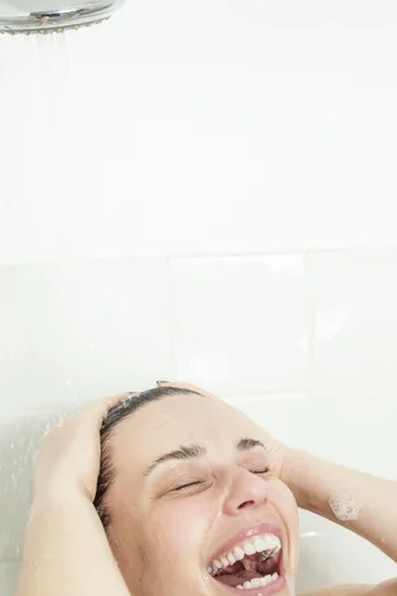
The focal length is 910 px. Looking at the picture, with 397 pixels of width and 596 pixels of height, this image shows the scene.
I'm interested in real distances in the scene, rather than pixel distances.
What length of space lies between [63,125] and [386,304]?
0.54 m

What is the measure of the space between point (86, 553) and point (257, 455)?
0.24m

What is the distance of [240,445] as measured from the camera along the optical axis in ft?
3.37

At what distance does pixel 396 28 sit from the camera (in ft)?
4.37

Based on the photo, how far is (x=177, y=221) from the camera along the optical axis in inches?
52.0

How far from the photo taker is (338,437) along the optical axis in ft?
4.55

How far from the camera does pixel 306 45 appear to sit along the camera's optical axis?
1.32 m

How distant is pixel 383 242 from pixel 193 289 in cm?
30

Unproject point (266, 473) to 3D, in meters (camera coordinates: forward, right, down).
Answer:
(1.04, 0.08, 0.20)

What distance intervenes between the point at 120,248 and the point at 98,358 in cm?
16

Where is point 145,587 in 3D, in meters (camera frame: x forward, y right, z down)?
(0.96, -0.06, 0.31)

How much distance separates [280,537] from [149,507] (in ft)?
0.48

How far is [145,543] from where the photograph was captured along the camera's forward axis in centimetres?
97

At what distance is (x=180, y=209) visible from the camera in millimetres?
1320

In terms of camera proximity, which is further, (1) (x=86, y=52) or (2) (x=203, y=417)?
(1) (x=86, y=52)

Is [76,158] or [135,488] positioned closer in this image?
[135,488]

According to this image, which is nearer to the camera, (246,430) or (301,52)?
(246,430)

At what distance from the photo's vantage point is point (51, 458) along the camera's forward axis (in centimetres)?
106

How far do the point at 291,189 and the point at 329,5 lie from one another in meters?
0.27

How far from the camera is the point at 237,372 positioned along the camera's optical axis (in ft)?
4.45

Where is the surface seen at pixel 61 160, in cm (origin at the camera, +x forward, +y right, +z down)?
(130, -19, -19)
